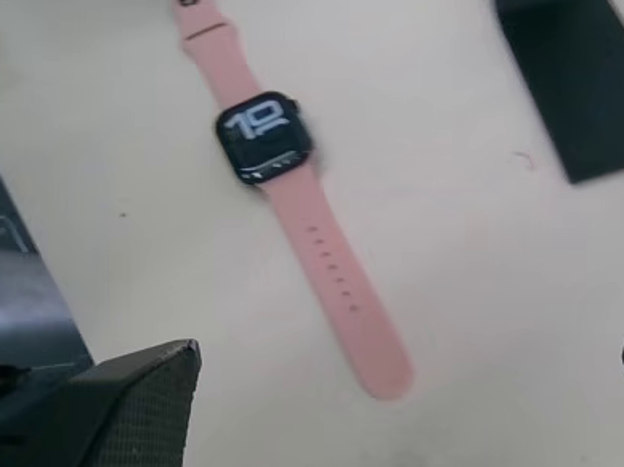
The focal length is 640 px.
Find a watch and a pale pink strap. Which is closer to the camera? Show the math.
Watch: pixel (262, 134), depth ≈ 26.5 cm
Pale pink strap: pixel (358, 318), depth ≈ 24.0 cm
Comparison: 24.0 < 26.5
Answer: pale pink strap
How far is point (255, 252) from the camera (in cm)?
25.4
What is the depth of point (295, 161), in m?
0.263
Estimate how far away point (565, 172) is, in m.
0.253
